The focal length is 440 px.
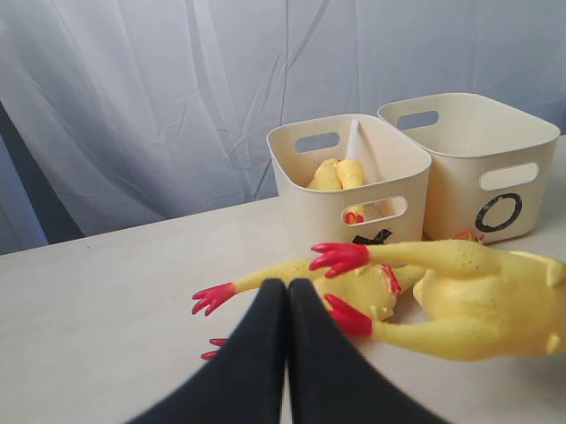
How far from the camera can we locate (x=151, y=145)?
0.881 metres

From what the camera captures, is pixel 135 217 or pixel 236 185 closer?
pixel 236 185

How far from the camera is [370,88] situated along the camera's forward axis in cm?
88.7

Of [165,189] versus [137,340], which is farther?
[165,189]

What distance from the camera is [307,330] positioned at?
3.50 inches

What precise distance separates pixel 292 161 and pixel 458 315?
0.443m

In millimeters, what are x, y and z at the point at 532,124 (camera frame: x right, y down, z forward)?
(346, -121, 612)

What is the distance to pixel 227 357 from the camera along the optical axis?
79mm

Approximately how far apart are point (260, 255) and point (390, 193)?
231 mm

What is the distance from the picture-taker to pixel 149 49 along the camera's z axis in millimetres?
771

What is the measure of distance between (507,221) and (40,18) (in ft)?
2.617

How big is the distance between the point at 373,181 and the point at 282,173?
21.7 cm

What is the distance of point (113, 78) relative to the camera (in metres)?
0.799

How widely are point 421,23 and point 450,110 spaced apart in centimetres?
19.8

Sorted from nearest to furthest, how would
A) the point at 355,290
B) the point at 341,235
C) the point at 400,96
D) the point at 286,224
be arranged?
the point at 355,290
the point at 341,235
the point at 286,224
the point at 400,96

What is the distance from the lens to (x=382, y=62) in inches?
33.85

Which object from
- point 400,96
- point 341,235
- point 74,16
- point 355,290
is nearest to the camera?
point 355,290

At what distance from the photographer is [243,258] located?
64.4 centimetres

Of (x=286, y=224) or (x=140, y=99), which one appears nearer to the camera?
(x=286, y=224)

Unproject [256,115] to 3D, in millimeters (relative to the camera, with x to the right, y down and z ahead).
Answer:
(-52, -189, 859)

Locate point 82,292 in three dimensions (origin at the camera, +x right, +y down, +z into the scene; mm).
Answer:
(-275, 111, 618)

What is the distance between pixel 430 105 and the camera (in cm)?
75.4

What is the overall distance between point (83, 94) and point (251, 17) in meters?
0.344
